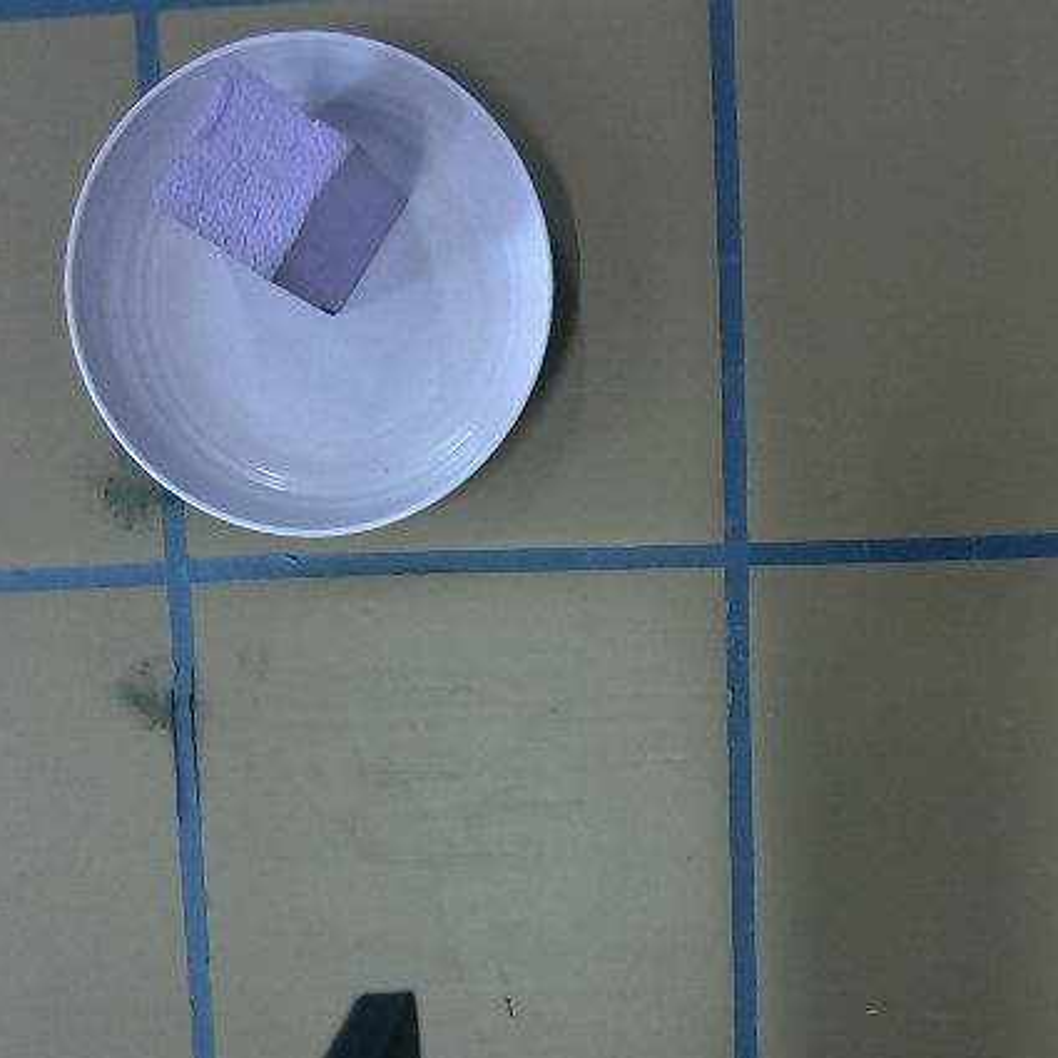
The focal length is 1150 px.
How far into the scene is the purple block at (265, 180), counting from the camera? about 16.3 inches
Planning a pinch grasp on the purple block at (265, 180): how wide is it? about 3.1 inches
